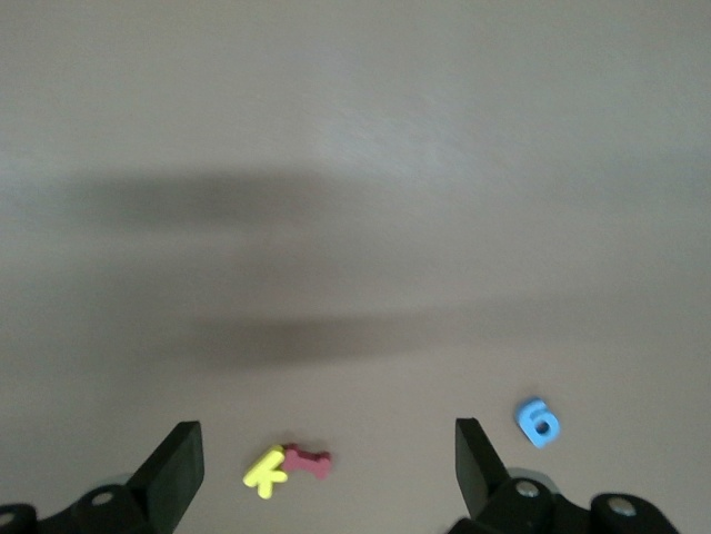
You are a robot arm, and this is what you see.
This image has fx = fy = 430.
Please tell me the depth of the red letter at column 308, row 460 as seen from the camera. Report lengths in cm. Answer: Roughly 29 cm.
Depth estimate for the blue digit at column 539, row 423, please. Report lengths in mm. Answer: 301 mm, roughly.
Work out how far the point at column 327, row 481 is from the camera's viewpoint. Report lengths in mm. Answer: Looks like 299 mm.
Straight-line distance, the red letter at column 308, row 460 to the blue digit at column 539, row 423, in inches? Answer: Approximately 6 in.
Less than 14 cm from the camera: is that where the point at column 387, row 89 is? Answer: no
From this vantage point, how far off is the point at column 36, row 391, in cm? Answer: The point at column 36, row 391 sits about 27 cm away.
